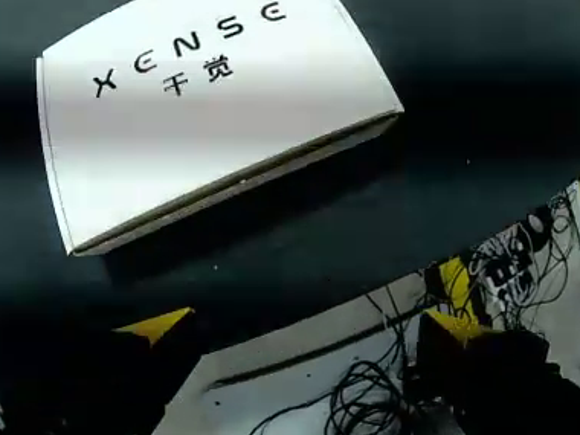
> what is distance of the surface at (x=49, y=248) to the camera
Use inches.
7.0 in
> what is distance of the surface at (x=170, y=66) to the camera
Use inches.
6.1 in
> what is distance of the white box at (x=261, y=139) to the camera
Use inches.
6.0 in
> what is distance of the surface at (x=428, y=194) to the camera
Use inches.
7.8 in
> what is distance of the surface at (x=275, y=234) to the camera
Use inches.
7.5 in
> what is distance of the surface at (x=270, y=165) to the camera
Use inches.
6.3 in
